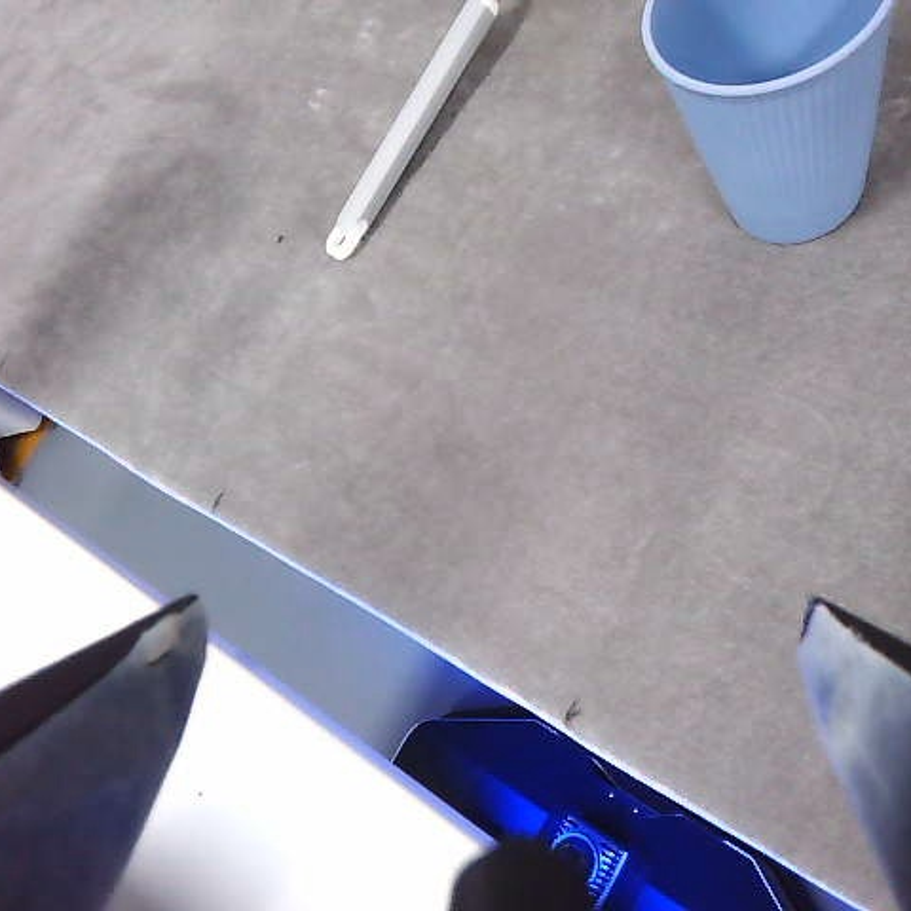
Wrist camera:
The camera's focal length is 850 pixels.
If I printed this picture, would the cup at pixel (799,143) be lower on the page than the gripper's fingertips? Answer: no
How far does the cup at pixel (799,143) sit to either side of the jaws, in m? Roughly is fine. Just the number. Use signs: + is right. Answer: 0.10
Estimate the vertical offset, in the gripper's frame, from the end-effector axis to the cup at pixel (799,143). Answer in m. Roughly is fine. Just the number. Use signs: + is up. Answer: 0.06
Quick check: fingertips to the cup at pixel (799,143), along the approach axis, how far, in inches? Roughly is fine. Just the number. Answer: 8
